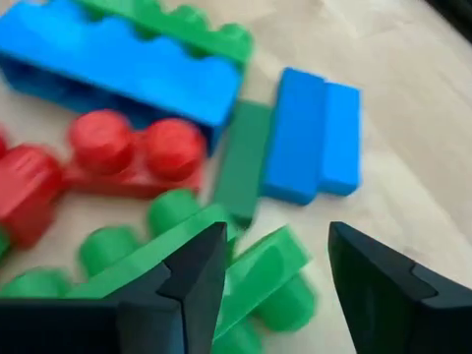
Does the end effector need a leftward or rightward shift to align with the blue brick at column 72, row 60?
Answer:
Left.
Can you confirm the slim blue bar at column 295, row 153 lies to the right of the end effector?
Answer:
Yes.
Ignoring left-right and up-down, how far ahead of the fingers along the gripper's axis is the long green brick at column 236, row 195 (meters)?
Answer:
0.054 m.
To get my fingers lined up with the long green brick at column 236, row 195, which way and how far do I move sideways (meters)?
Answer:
0.017 m to the left.
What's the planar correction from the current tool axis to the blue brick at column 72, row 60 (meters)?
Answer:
0.100 m to the left, then 0.056 m up.
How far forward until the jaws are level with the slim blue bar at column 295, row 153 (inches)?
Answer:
3.1 in.
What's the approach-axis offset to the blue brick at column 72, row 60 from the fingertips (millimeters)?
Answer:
76 mm.
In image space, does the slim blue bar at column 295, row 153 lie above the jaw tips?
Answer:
Yes.
